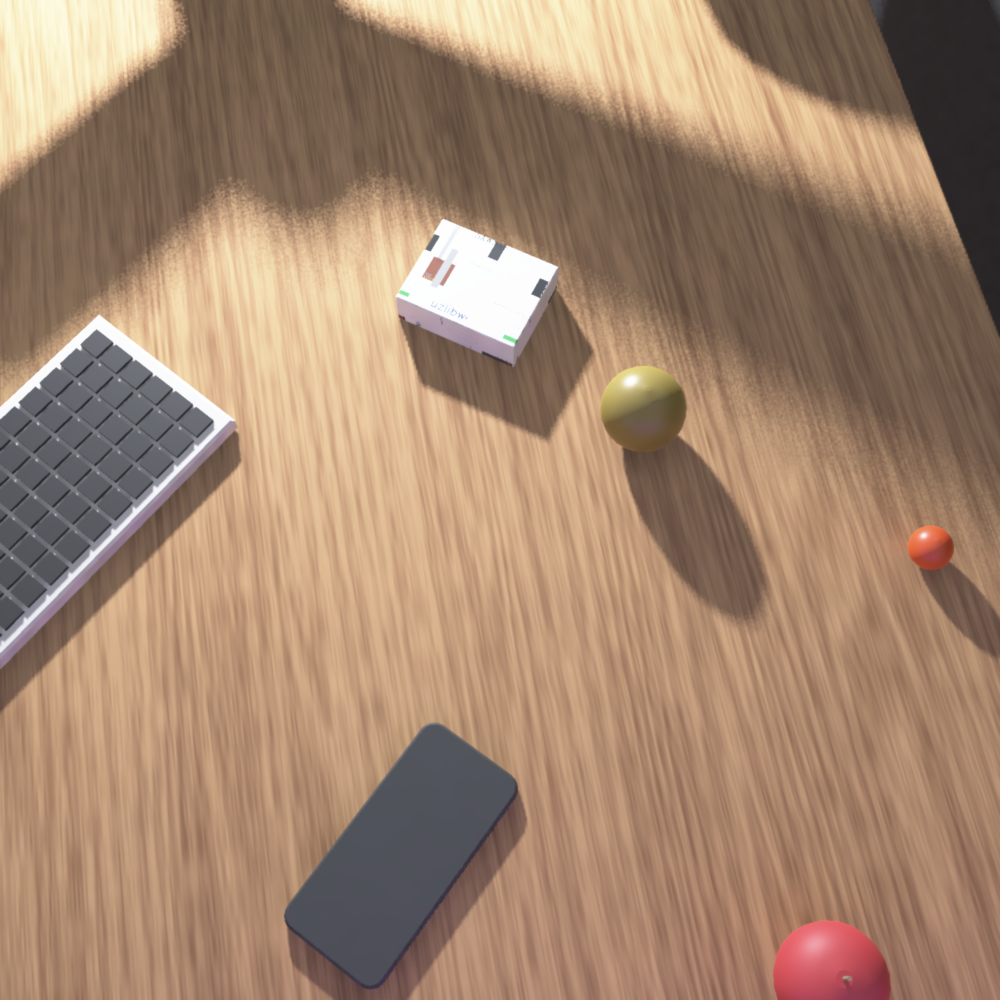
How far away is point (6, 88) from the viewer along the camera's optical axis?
37.95 inches

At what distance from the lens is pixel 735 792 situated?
76.0 centimetres

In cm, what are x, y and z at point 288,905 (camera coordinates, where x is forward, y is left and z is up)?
(72.8, 12.3, -23.5)

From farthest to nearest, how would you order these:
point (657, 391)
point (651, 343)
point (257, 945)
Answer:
point (651, 343) → point (657, 391) → point (257, 945)

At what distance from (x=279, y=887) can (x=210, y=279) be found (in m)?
0.425

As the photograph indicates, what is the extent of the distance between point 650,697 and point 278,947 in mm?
266

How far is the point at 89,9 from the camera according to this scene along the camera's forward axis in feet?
3.261

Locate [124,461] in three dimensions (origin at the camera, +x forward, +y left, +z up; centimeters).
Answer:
(82.5, 24.7, 2.5)

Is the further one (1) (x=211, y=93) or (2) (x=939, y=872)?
(1) (x=211, y=93)

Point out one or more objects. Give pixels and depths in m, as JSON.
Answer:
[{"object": "ball", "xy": [643, 409], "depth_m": 0.799}]

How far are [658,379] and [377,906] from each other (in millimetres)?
366

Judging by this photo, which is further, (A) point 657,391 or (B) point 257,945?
(A) point 657,391

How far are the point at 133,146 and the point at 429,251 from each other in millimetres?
254

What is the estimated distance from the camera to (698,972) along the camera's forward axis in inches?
28.39

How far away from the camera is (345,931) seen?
72.2cm

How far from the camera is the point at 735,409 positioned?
0.859 m

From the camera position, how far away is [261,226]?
916mm

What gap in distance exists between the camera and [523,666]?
0.790 metres
